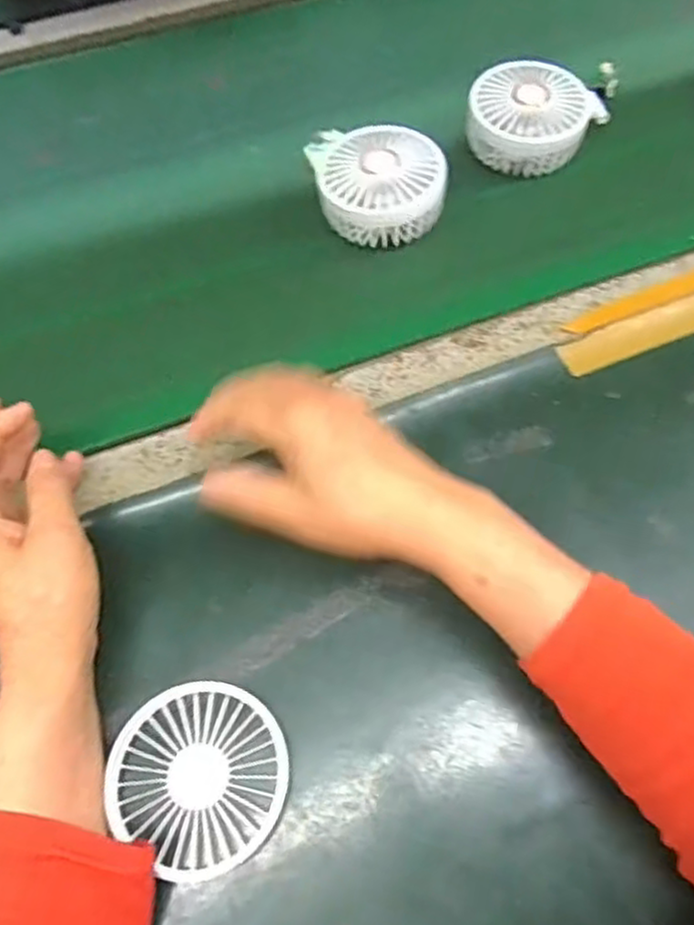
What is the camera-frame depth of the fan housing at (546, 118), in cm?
54.1
